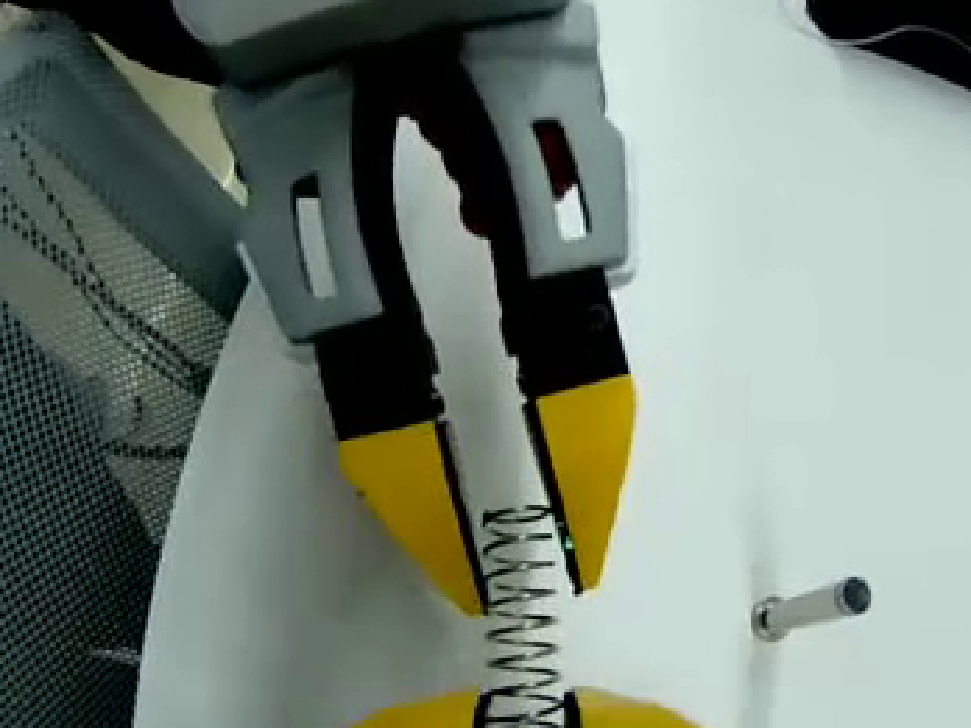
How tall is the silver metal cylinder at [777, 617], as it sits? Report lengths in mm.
approximately 58 mm
